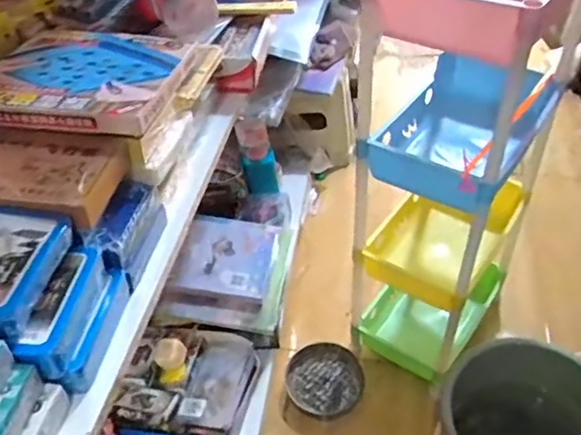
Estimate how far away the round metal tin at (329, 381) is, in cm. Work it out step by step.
Opposite edges: (284, 381), (365, 381)
Real size ~ 15.2 cm
Apparent size = 365 - 284 = 81 px
Focal length ~ 560 px
Depth = focal length * real size / apparent size = 560 * 15.2 / 81 = 105.1 cm
